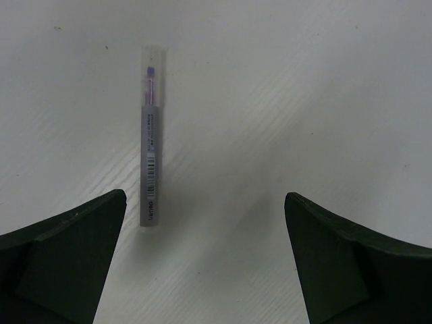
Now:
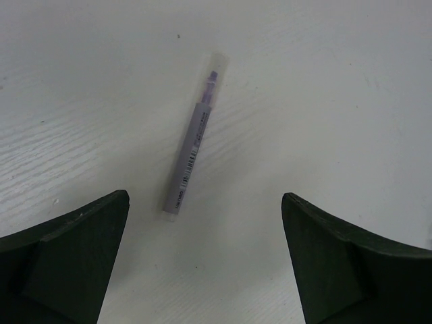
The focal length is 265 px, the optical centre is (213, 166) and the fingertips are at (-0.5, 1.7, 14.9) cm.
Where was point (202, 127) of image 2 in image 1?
[151, 130]
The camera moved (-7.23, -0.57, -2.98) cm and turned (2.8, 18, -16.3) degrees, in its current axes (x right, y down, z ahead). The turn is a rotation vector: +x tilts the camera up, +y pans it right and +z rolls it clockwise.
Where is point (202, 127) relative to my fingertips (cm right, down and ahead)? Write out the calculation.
Same point in image 1: (151, 130)
Lens distortion: small
With the camera's turn undone = (151, 130) rotated by (-2.8, -18, 16.3) degrees = (68, 109)
Disparity in x = 68 - 202 = -134 px
Pixels from centre = 68 - 213 = -145 px
Depth = (focal length * move right - pixels from centre * move ahead) / disparity = (265 * (-7.23) - (-145) * (-2.98)) / (-134) = (-1915.95 - 432.1) / (-134) = -2348.05 / (-134) = 17.5 cm
Right of the camera = (x - centre x) * depth / focal length = (202 - 213) * 17.5 / 265 = -0.7 cm
Down from the camera = (y - centre y) * depth / focal length = (127 - 166) * 17.5 / 265 = -2.6 cm
Offset = (right, down, depth) - fingertips = (-0.7, -2.6, 17.5) - (-0.5, 1.7, 14.9) = (-0.2, -4.3, 2.6) cm
Would closing now pinch that exact spot? no
